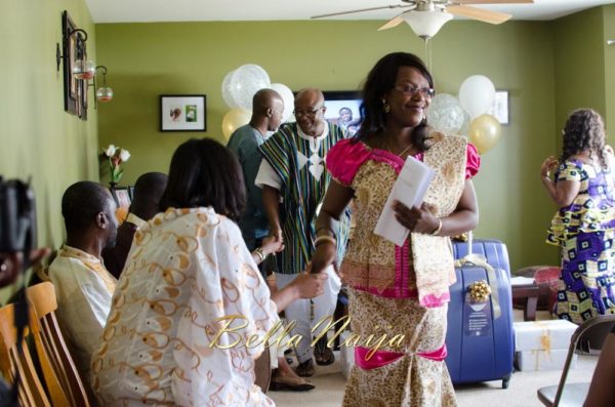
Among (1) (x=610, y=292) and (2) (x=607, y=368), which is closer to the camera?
(2) (x=607, y=368)

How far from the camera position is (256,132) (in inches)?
164

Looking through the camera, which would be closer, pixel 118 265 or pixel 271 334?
pixel 271 334

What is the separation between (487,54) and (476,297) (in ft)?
13.7

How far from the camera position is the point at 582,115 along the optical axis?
14.6 ft

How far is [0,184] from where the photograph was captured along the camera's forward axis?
2.72 ft

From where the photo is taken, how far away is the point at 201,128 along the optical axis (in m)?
6.92

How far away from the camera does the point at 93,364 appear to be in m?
1.77

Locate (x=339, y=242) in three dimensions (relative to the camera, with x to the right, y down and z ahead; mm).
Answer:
(164, 198, 3768)

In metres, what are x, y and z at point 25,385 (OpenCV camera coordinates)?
(-0.61, 0.39, 1.60)

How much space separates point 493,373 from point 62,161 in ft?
7.90

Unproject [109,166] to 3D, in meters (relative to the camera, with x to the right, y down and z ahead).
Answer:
(-1.77, -0.33, 6.63)

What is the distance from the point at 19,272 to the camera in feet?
2.90

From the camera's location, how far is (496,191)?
285 inches

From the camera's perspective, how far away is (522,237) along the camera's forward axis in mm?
7262

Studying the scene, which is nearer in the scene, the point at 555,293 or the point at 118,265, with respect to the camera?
the point at 118,265

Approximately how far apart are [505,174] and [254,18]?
283cm

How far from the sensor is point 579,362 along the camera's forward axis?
426 centimetres

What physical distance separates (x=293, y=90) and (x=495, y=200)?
2.23 metres

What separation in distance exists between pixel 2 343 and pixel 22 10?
152 centimetres

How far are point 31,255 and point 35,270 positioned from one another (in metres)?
1.67

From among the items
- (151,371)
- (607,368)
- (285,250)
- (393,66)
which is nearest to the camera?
(607,368)

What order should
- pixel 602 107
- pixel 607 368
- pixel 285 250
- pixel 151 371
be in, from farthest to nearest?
1. pixel 602 107
2. pixel 285 250
3. pixel 151 371
4. pixel 607 368
